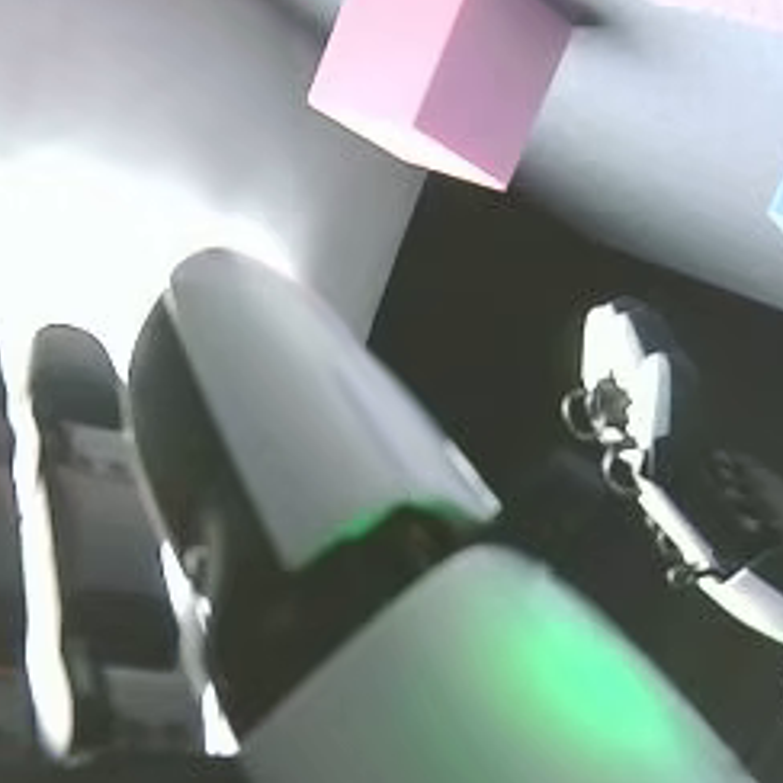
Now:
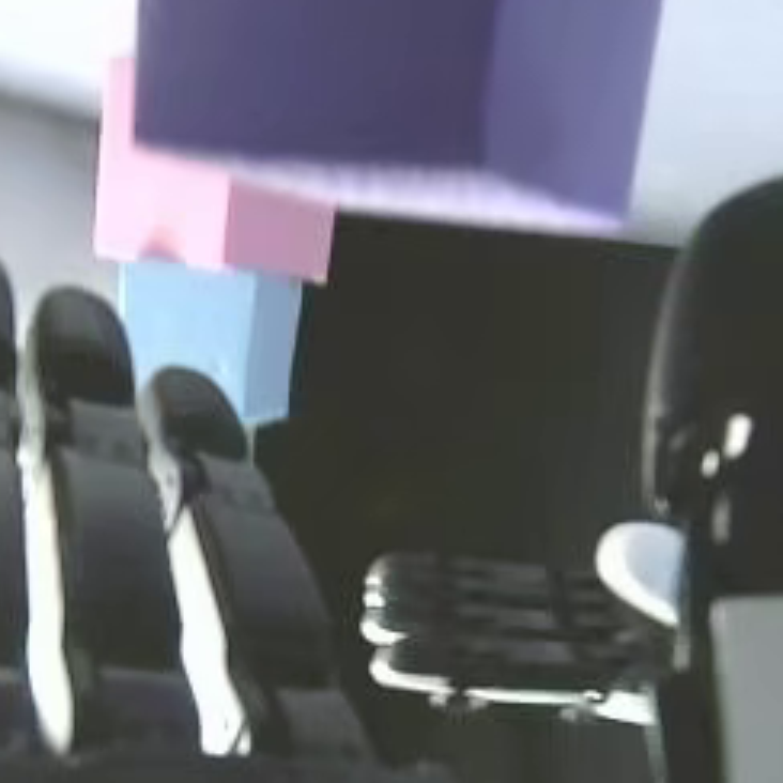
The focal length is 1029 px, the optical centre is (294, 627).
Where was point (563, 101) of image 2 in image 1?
out of view
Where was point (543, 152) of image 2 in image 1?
out of view
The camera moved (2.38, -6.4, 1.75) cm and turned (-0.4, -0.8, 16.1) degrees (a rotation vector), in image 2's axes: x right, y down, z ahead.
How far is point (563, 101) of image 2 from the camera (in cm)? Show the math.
In image 1: out of view, so can't triangulate
Depth by eye ≈ 11.1 cm
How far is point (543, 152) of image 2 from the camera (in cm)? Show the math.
In image 1: out of view, so can't triangulate
Depth by eye ≈ 11.0 cm
